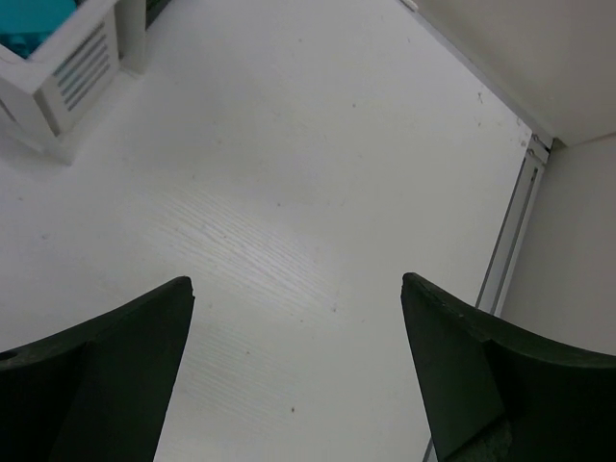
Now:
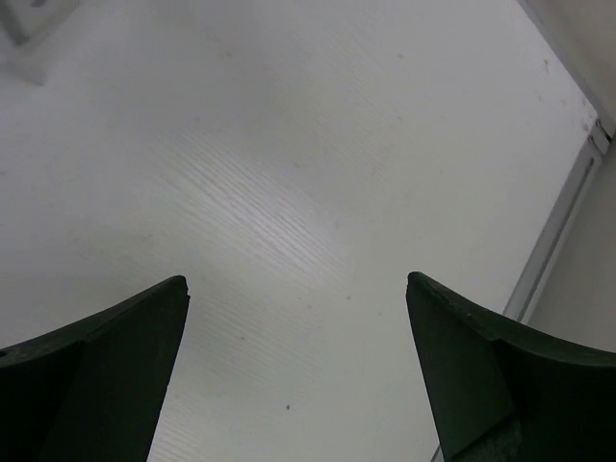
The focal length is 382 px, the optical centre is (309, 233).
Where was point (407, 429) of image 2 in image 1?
[401, 422]
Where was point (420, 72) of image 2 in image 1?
[372, 116]
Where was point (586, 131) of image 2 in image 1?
[524, 146]
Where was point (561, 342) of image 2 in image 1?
on the gripper
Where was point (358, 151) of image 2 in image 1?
[328, 186]
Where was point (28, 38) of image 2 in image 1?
[61, 131]
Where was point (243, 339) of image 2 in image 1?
[248, 353]
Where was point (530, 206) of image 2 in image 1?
[485, 215]
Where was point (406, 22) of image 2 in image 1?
[355, 78]
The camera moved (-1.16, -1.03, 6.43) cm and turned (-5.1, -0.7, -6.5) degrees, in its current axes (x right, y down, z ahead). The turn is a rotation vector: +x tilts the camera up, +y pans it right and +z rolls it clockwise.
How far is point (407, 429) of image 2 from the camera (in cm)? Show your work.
Match in image 1: (401, 422)
Lens distortion: small
Corrected for the turn = (401, 422) rotated by (5.1, 0.7, 6.5) degrees = (383, 391)
Shift in y = 391 − 429 = -38 px
Pixels from centre = 391 − 233 = 158 px
Depth = (focal length × move down − pixels from centre × move ahead) ÷ shift = (382 × (-1.03) − 158 × 6.43) ÷ (-38) = (-393.46 − 1015.94) ÷ (-38) = -1409.4 ÷ (-38) = 37.1 cm
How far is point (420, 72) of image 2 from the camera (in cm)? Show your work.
Match in image 1: (372, 116)
Lens distortion: small
Corrected for the turn = (372, 116) rotated by (5.1, 0.7, 6.5) degrees = (394, 86)
Shift in x = 394 − 420 = -26 px
Pixels from centre = 394 − 309 = 85 px
Depth = (focal length × move right − pixels from centre × move ahead) ÷ shift = (382 × (-1.16) − 85 × 6.43) ÷ (-26) = (-443.12 − 546.55) ÷ (-26) = -989.67 ÷ (-26) = 38.1 cm
